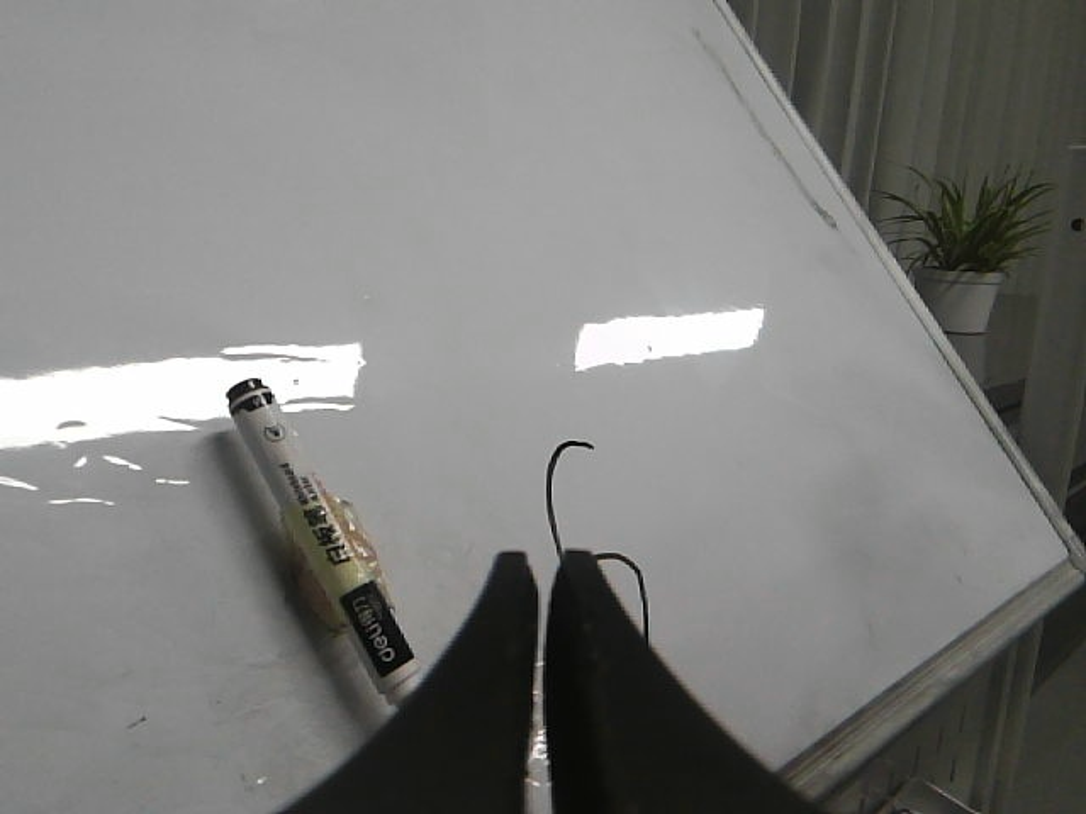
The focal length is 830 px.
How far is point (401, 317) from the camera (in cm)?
37.1
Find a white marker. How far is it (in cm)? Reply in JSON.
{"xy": [333, 546], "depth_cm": 27.4}
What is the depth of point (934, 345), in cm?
65.3
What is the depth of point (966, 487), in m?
0.568
